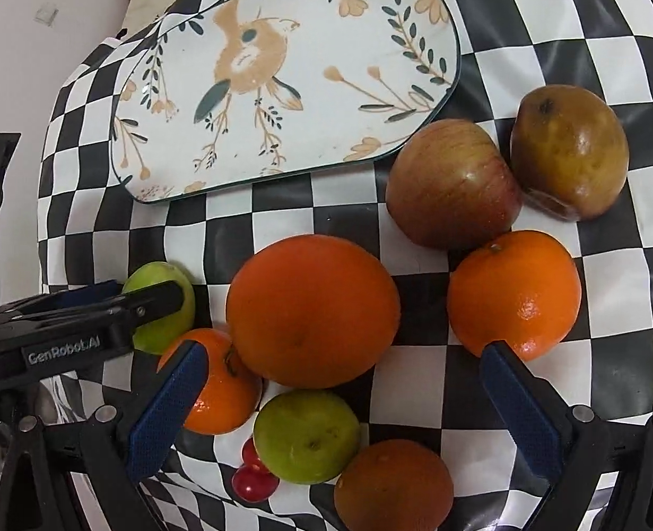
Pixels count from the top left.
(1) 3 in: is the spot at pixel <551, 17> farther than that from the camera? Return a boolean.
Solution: true
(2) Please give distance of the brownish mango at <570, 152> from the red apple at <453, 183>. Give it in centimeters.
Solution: approx 5.4 cm
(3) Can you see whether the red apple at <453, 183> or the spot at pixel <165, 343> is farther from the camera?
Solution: The spot at pixel <165, 343>, by depth.
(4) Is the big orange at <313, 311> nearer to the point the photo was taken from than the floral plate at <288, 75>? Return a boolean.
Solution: true
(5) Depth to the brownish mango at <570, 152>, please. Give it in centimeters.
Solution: I'd say 9.9 cm.
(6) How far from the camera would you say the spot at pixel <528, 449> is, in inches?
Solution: Maybe 2.7 in.
